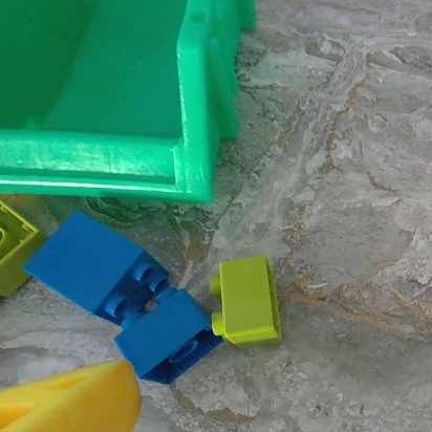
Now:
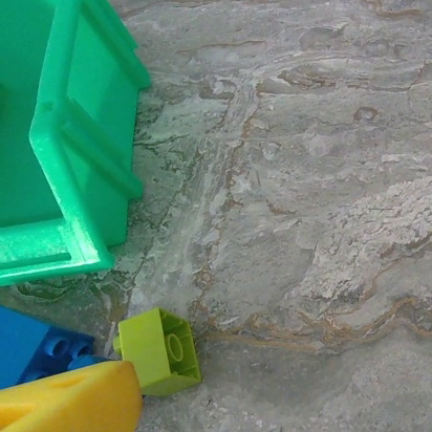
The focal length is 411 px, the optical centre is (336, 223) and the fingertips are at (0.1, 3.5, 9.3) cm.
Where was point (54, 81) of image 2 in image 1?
out of view
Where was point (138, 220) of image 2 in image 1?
[228, 162]
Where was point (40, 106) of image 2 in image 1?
[190, 15]
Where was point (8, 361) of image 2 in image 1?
[100, 276]
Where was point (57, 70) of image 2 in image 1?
out of view
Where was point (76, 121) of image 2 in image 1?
[218, 40]
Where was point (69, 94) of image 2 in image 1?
[217, 10]
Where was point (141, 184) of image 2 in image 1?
[237, 124]
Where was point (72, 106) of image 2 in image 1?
[217, 23]
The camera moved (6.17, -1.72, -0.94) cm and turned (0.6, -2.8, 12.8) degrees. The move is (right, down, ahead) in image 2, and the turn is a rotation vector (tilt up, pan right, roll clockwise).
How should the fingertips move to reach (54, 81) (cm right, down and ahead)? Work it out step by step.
In image 1: out of view, so can't triangulate
Depth by eye ≈ 18.4 cm
Right of the camera ≈ -12.9 cm
Down from the camera ≈ -6.5 cm
Offset = (right, down, depth) - fingertips = (-12.9, -6.5, 18.4) - (0.1, 3.5, 9.3) = (-13.0, -10.0, 9.1) cm
Between the fingers? no
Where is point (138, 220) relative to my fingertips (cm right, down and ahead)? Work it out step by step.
In image 1: (228, 162)
Lens distortion: small
With the camera's turn undone = (228, 162) rotated by (-0.6, 2.8, -12.8) degrees = (239, 190)
Parallax in x = 239 - 138 = 101 px
Pixels from centre = 239 - 336 = -97 px
Depth = (focal length * move right - pixels from centre * move ahead) / parallax = (411 * 6.17 - (-97) * (-0.94)) / 101 = (2535.87 - 91.18) / 101 = 2444.69 / 101 = 24.2 cm
Right of the camera = (x - centre x) * depth / focal length = (138 - 336) * 24.2 / 411 = -11.7 cm
Down from the camera = (y - centre y) * depth / focal length = (220 - 223) * 24.2 / 411 = -0.2 cm
Offset = (right, down, depth) - fingertips = (-11.7, -0.2, 24.2) - (0.1, 3.5, 9.3) = (-11.8, -3.7, 14.9) cm
Between the fingers? no
